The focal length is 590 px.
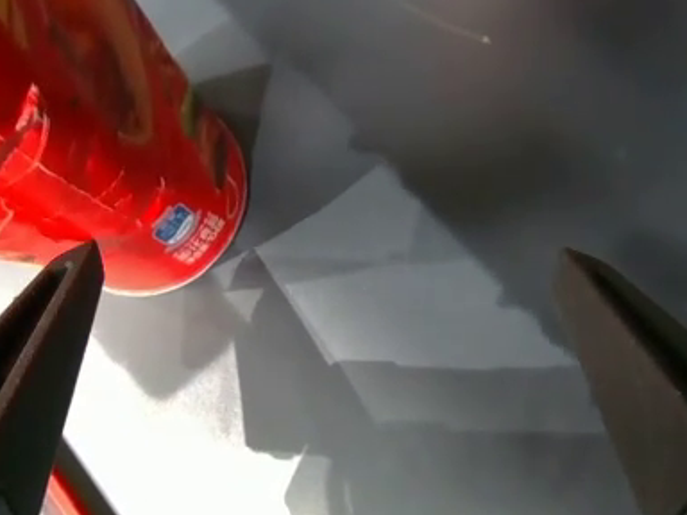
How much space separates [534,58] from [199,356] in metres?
0.147

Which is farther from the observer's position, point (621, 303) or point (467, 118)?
point (467, 118)

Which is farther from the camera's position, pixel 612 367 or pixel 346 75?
pixel 346 75

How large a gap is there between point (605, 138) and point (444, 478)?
11.6cm

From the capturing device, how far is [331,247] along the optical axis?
0.190 m

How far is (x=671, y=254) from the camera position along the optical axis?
7.16 inches

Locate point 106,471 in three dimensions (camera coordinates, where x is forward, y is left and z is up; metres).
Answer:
(0.180, 0.077, -0.070)

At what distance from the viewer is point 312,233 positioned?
0.192m

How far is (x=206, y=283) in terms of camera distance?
0.192m

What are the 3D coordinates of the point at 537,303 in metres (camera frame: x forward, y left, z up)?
(0.182, -0.058, -0.014)

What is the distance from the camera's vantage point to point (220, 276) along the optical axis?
19.2cm

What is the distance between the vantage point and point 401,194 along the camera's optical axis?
0.193 metres

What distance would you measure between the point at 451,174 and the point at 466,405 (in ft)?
0.239

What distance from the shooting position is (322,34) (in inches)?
8.22

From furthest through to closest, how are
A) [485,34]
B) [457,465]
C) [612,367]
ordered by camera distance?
[485,34] > [457,465] > [612,367]

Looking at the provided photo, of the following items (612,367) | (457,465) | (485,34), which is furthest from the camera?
(485,34)

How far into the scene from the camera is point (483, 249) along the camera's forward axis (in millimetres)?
186

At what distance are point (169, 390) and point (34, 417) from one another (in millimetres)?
103

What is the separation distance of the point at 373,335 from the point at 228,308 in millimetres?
48

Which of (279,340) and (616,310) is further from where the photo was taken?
(279,340)

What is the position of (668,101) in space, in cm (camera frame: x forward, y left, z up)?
(19.2, -10.0, 4.8)

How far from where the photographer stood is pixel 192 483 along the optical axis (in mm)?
178

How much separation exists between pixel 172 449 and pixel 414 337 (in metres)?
0.085
